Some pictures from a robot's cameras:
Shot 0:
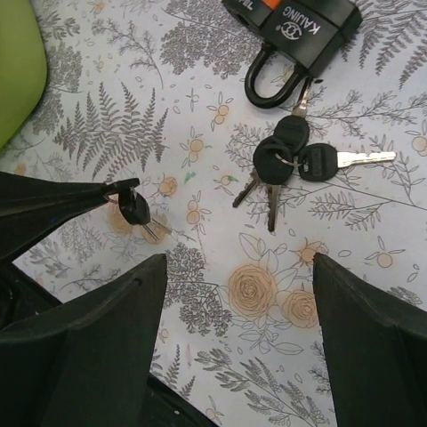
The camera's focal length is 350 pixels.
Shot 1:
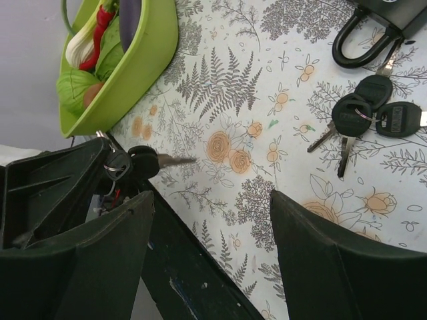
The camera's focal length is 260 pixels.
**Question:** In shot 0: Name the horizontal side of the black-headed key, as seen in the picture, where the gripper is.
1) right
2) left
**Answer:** 2

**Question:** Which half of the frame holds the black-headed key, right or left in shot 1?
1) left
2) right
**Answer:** 2

